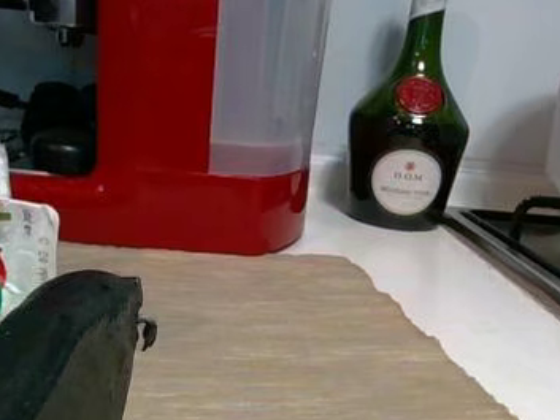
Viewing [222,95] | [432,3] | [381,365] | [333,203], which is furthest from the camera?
[333,203]

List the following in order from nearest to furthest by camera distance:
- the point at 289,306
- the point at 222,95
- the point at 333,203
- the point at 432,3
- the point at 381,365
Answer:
1. the point at 381,365
2. the point at 289,306
3. the point at 222,95
4. the point at 432,3
5. the point at 333,203

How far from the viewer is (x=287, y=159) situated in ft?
1.376

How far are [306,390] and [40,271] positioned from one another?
0.107 m

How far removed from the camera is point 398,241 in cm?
49.9

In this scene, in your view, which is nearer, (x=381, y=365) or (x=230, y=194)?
(x=381, y=365)

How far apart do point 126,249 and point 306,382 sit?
0.592ft

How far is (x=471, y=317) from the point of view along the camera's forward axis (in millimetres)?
349

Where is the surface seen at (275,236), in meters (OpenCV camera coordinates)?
(-0.004, 0.018, 0.428)

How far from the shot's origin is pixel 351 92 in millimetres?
612

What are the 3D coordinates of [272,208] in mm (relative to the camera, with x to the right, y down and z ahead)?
(-6, -1, 417)

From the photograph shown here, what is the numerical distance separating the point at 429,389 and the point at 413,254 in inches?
8.58

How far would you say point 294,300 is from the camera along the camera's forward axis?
342 mm

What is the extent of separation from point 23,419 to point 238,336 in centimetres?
23.1

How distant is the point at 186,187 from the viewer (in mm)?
396

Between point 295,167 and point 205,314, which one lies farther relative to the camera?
point 295,167

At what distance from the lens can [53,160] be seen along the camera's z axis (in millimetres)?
398

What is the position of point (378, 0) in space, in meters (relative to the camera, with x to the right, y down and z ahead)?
(0.090, -0.193, 0.594)

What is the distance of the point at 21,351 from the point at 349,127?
1.636ft

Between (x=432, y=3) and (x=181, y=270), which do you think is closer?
(x=181, y=270)

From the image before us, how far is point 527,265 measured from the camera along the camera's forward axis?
42.7cm

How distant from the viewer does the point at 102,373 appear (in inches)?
3.20

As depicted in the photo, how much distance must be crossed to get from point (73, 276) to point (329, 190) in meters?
0.533
